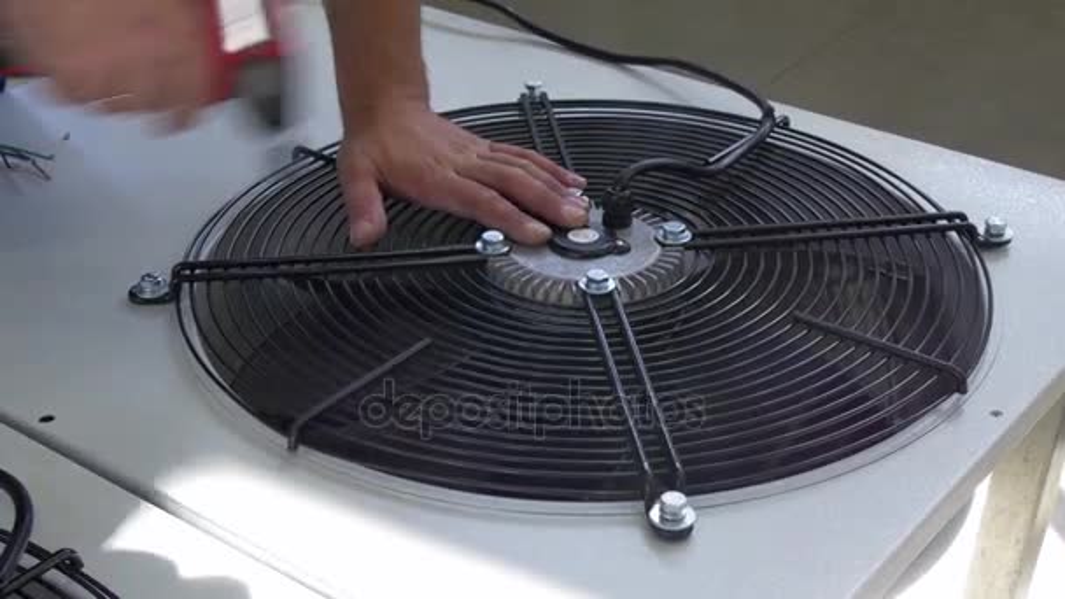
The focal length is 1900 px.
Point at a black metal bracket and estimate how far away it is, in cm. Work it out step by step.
Pixel: (321, 263)
Edge pixels: (170, 277), (486, 256)
Size in pixels = sqrt((486 - 170)^2 + (277 - 256)^2) = 317 px
Real size ≈ 21.1 cm
Distance = focal length * real size / size in pixels = 1900 * 21.1 / 317 = 126.5 cm
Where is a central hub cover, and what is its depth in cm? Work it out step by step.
Pixel: (570, 270)
Edge pixels: (491, 275), (698, 258)
Size in pixels = sqrt((698 - 491)^2 + (275 - 258)^2) = 208 px
Real size ≈ 14.0 cm
Distance = focal length * real size / size in pixels = 1900 * 14.0 / 208 = 127.9 cm
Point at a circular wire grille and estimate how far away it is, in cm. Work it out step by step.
Pixel: (550, 354)
Edge pixels: (186, 333), (985, 305)
Size in pixels = sqrt((985 - 186)^2 + (333 - 305)^2) = 799 px
Real size ≈ 51.0 cm
Distance = focal length * real size / size in pixels = 1900 * 51.0 / 799 = 121.3 cm
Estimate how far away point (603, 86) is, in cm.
161.8
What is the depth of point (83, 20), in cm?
97.4
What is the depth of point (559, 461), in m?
1.107
